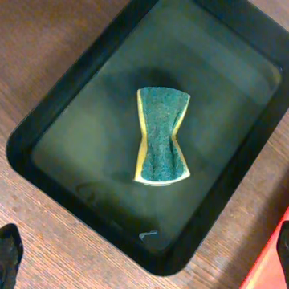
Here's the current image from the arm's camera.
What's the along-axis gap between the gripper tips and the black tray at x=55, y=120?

About 17.6 centimetres.

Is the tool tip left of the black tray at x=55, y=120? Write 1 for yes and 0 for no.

0

